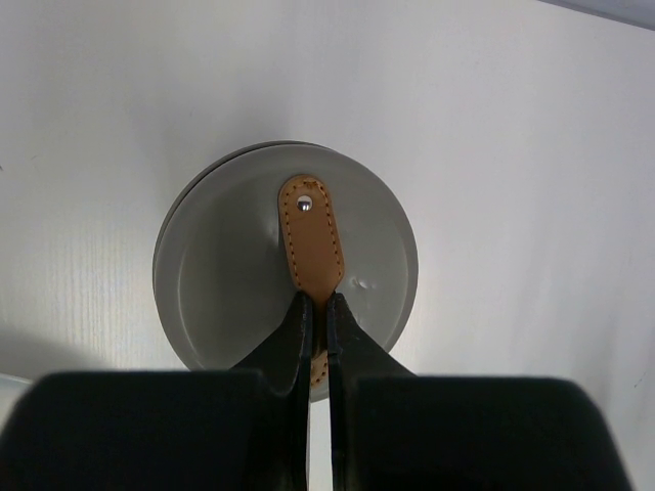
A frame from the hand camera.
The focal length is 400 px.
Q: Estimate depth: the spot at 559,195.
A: Approx. 40.7 centimeters
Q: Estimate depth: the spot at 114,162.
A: Approx. 28.0 centimeters
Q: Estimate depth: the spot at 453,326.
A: Approx. 39.4 centimeters
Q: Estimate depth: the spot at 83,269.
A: Approx. 28.6 centimeters
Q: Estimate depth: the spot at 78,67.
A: Approx. 26.5 centimeters
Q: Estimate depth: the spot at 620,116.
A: Approx. 41.6 centimeters
